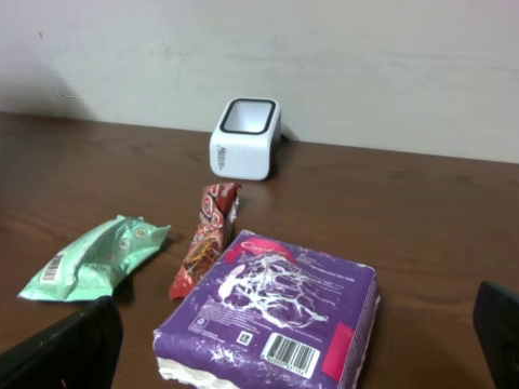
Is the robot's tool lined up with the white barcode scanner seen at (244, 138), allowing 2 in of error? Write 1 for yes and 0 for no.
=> 0
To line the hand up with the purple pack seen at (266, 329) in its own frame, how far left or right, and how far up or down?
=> It's 1.4 cm left and 9.7 cm down.
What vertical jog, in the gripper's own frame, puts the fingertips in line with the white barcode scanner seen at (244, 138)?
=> Move 5.7 cm down.
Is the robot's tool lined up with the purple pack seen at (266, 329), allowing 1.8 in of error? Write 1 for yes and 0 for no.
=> 0
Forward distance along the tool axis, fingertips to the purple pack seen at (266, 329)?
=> 9.2 cm ahead.
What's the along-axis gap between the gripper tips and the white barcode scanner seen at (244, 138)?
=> 38.1 cm along the approach axis.
